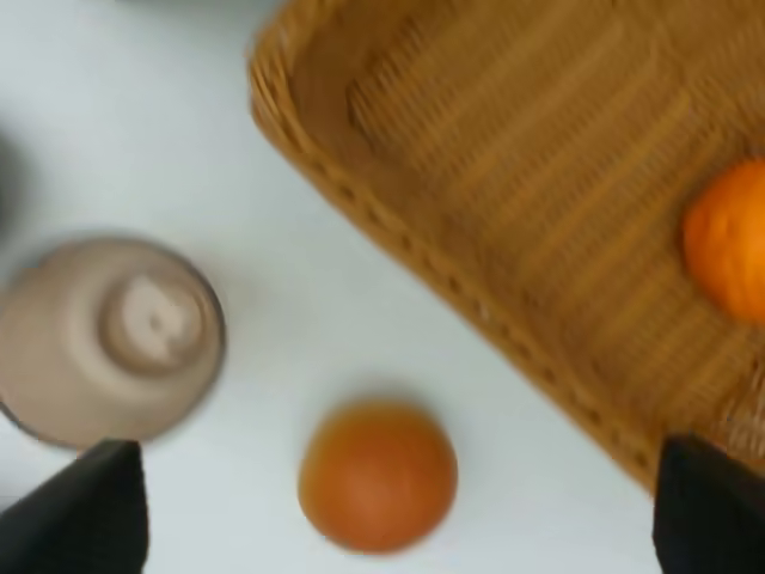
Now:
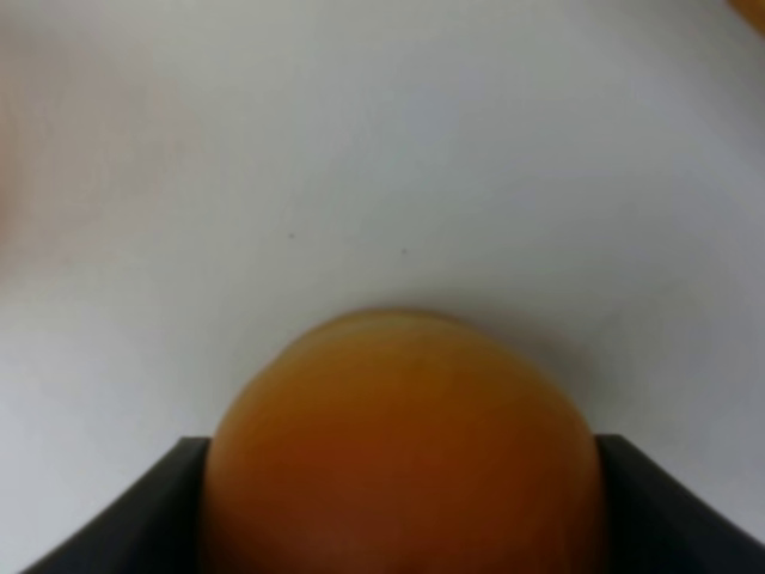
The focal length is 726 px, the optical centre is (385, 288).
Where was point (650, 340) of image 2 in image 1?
[464, 442]
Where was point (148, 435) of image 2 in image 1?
[252, 472]
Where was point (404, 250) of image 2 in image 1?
[370, 398]
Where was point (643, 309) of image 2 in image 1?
[462, 429]
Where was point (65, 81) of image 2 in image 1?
[246, 322]
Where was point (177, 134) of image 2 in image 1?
[286, 345]
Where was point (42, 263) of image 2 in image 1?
[222, 393]
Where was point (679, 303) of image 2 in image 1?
[475, 427]
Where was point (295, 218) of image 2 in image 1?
[328, 381]
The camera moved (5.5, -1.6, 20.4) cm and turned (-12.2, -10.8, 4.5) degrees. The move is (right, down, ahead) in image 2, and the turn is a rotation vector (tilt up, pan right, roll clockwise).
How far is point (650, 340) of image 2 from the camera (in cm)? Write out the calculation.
Same point in image 1: (464, 442)
Lens distortion: small
Corrected for the turn = (464, 442) rotated by (12.2, 10.8, -4.5) degrees = (610, 276)
Parallax in y = 276 − 340 = -64 px
Pixels from centre = 276 − 288 = -12 px
Depth = (focal length × move down − pixels from centre × move ahead) / parallax = (726 × (-1.6) − (-12) × 20.4) / (-64) = (-1161.6 − (-244.8)) / (-64) = -916.8 / (-64) = 14.3 cm
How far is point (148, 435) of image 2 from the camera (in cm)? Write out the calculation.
Same point in image 1: (252, 472)
Lens distortion: small
Corrected for the turn = (252, 472) rotated by (12.2, 10.8, -4.5) degrees = (401, 316)
Parallax in x = 401 − 148 = 253 px
Pixels from centre = 401 − 385 = 16 px
Depth = (focal length × move right − pixels from centre × move ahead) / parallax = (726 × 5.5 − 16 × 20.4) / 253 = (3993 − 326.4) / 253 = 3666.6 / 253 = 14.5 cm
